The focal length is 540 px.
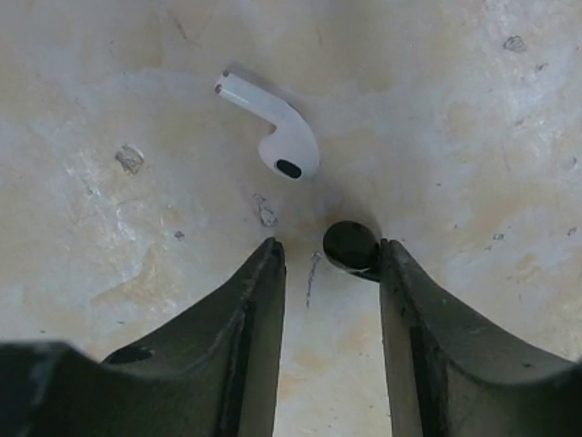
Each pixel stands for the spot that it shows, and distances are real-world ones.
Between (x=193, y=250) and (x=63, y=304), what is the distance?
1.69 inches

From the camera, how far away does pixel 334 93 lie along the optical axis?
0.445ft

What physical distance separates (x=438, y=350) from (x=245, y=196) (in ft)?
0.27

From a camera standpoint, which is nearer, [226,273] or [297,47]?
[297,47]

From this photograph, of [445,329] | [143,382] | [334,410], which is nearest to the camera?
[143,382]

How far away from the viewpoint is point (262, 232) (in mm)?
152

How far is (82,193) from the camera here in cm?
14.8

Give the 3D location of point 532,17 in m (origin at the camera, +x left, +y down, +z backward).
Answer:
(-0.060, -0.050, -0.127)

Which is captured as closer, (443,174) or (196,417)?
(196,417)

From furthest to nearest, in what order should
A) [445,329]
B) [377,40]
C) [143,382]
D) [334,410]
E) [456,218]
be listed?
[334,410] → [456,218] → [377,40] → [445,329] → [143,382]

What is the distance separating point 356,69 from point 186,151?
4.9cm

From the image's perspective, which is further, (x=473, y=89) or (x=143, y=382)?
(x=473, y=89)

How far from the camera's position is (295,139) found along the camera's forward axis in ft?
0.45

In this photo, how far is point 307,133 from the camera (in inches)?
5.36

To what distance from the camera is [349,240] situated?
5.76 inches

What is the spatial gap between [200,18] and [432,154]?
0.07 m

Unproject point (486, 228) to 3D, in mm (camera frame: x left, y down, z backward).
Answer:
(-57, 3, -152)

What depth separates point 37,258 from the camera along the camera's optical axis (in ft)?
0.51

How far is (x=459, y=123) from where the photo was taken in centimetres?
13.9

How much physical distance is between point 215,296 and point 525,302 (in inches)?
4.09

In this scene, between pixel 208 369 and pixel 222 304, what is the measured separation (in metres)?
0.03

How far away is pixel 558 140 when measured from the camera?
0.460 ft

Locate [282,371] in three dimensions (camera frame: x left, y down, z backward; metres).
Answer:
(0.002, 0.048, -0.173)
